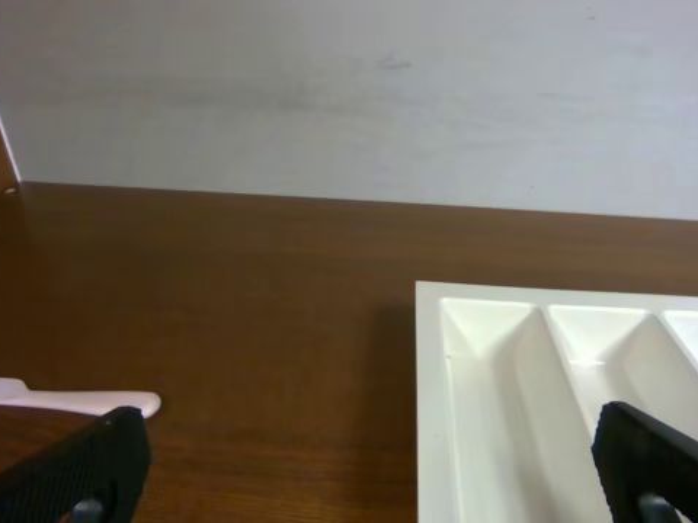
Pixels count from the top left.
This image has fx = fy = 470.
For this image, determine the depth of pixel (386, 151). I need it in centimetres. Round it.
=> 59
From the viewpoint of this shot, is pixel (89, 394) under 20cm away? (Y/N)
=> N
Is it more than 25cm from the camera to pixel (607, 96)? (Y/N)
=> Y
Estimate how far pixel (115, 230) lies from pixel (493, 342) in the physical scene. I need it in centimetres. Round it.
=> 43
